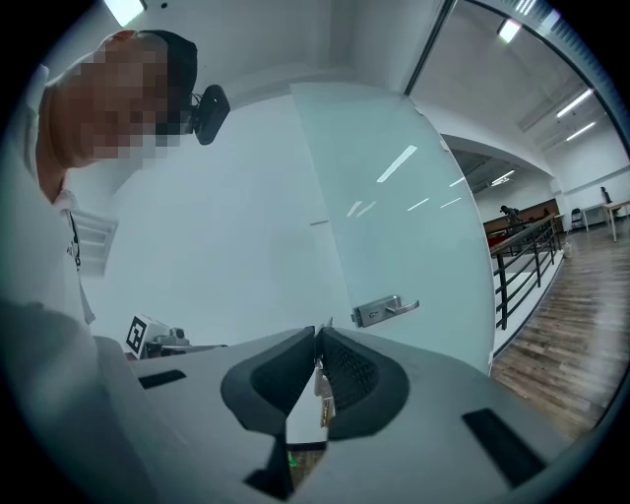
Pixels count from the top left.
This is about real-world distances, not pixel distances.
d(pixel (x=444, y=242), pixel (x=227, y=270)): 0.954 m
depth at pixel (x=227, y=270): 0.584 m
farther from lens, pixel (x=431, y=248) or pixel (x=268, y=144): Pixel (x=268, y=144)
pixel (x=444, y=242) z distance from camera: 0.535 m
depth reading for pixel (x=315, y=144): 0.607 m
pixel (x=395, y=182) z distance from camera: 0.559 m
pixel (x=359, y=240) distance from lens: 0.521 m
